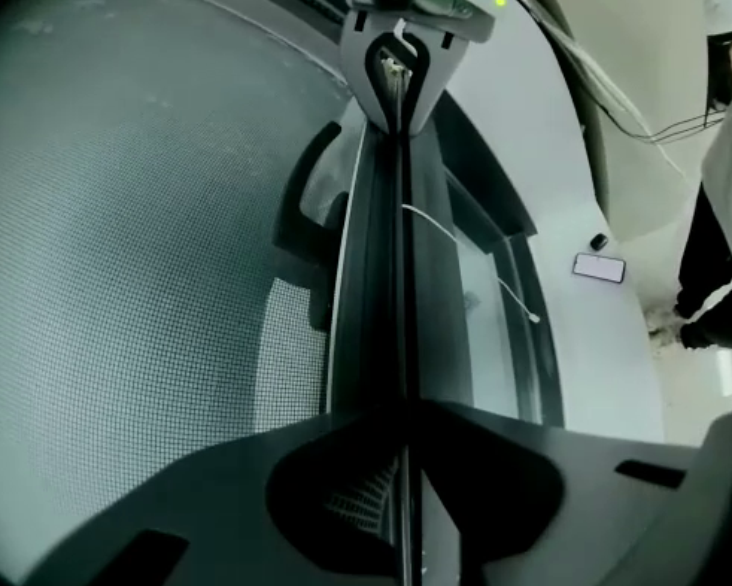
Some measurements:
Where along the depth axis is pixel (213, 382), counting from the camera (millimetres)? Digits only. 122
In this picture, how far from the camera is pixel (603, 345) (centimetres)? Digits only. 42.4
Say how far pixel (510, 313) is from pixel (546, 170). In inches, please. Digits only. 18.4
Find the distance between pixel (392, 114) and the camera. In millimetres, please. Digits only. 168
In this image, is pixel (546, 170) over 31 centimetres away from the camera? yes
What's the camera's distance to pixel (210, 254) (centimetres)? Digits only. 14.2
